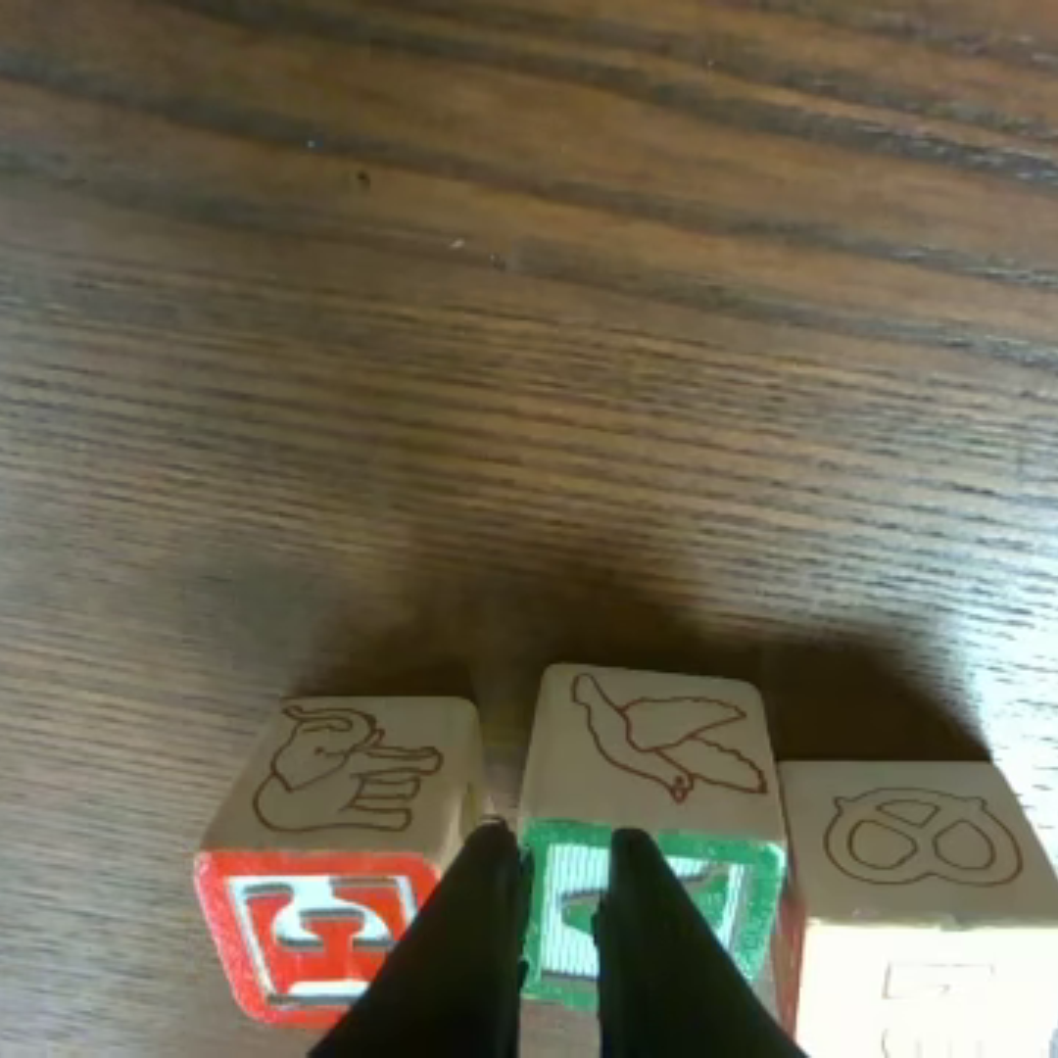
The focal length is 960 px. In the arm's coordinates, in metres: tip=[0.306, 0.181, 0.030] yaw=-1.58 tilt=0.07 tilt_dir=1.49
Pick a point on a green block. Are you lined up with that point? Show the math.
Green block: at (648, 771)
Going straight down, the gripper lands at: (564, 782)
Gap right in the picture ≈ 0.010 m
Gap up in the picture ≈ -0.001 m
Picture right, in the arm's axes = (cos(yaw), sin(yaw)) = (cos(-1.58), sin(-1.58)) = (-0.009, -1.000)
Picture up, in the arm's axes = (-sin(yaw), cos(yaw)) = (1.000, -0.009)
Move = gap right * picture right + gap up * picture up = 0.010 * (-0.009, -1.000) + (-0.001) * (1.000, -0.009) = (-0.001, -0.010) m
Target = tip + move = (0.306, 0.181) + (-0.001, -0.010) = (0.305, 0.171) m
Length of the move = sqrt((-0.001)^2 + (-0.010)^2) = 0.010 m
Lined up (within 0.02 m)? 0.010 < 0.02, so yes
